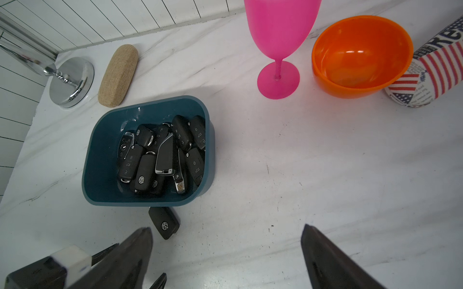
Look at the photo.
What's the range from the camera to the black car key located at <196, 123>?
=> The black car key located at <196, 123> sits 30.2 cm from the camera.
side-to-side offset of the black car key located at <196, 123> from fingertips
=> The left-right offset of the black car key located at <196, 123> with respect to the end effector is 5.8 cm to the left.
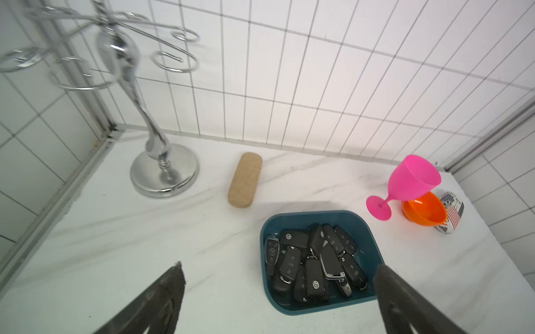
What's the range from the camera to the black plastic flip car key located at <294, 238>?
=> The black plastic flip car key located at <294, 238> sits 39.7 cm from the camera.
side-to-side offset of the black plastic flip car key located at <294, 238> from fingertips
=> The left-right offset of the black plastic flip car key located at <294, 238> with respect to the end effector is 4.8 cm to the right.
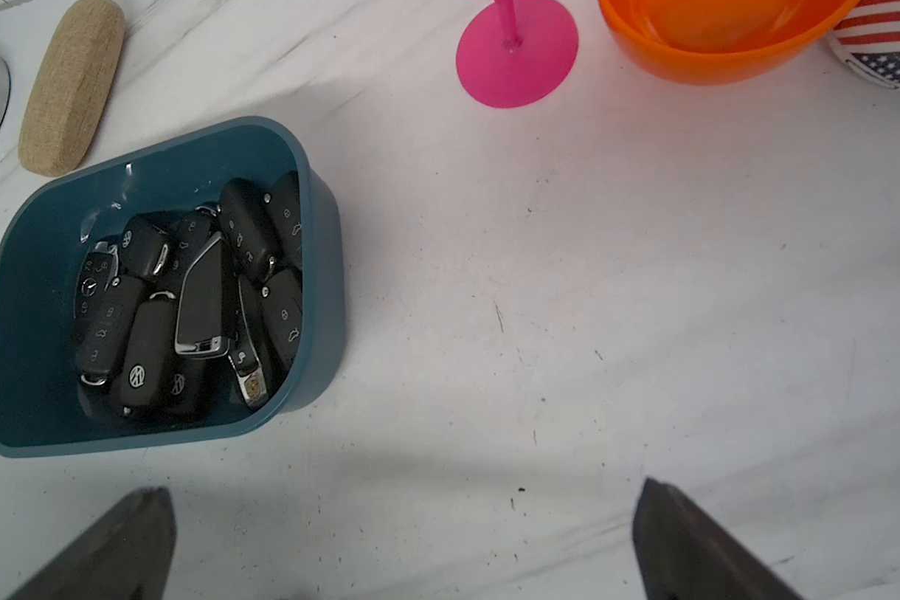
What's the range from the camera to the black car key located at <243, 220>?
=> The black car key located at <243, 220> sits 31.9 cm from the camera.
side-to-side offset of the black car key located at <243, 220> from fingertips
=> The left-right offset of the black car key located at <243, 220> with respect to the end effector is 10.6 cm to the left.
